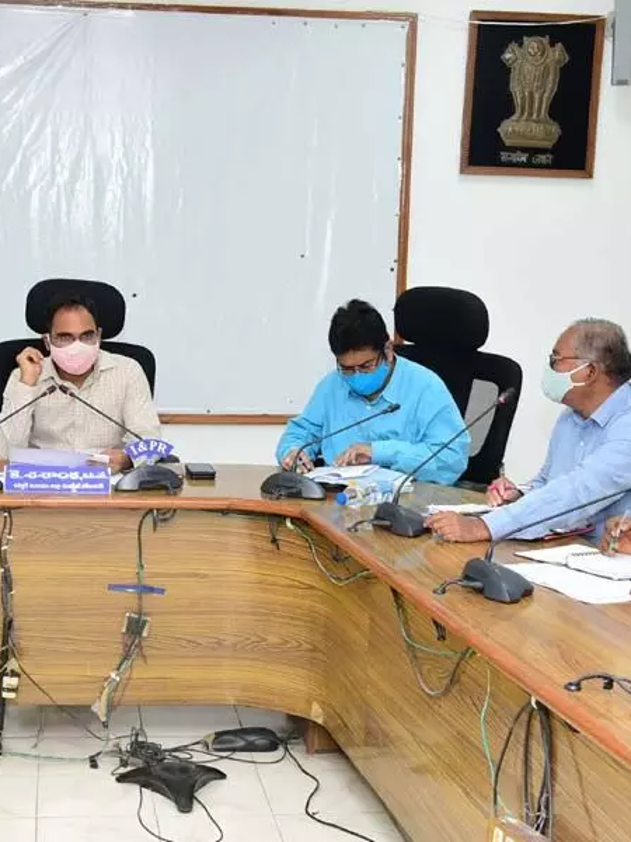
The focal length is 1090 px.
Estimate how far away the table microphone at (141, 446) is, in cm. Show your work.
Opposite edges: (54, 388), (174, 456)
Physical size parallel to the image plane: about 37.4 cm
Size in the image = sqrt((174 - 54)^2 + (456 - 388)^2) = 138 px
Distance = focal length * physical size / size in the image = 1090 * 37.4 / 138 = 295.4 cm
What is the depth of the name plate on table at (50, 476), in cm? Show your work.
Opposite edges: (4, 478), (111, 480)
Physical size parallel to the image plane: about 28.2 cm
Size in the image = sqrt((111 - 4)^2 + (480 - 478)^2) = 107 px
Distance = focal length * physical size / size in the image = 1090 * 28.2 / 107 = 287.3 cm
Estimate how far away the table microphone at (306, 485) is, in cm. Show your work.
Opposite edges: (288, 498), (391, 404)
Physical size parallel to the image plane: about 36.9 cm
Size in the image = sqrt((391 - 288)^2 + (498 - 404)^2) = 139 px
Distance = focal length * physical size / size in the image = 1090 * 36.9 / 139 = 289.4 cm
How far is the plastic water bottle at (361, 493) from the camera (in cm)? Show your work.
Opposite edges: (337, 495), (393, 494)
Physical size parallel to the image plane: about 14.4 cm
Size in the image = sqrt((393 - 337)^2 + (495 - 494)^2) = 56 px
Distance = focal length * physical size / size in the image = 1090 * 14.4 / 56 = 280.3 cm
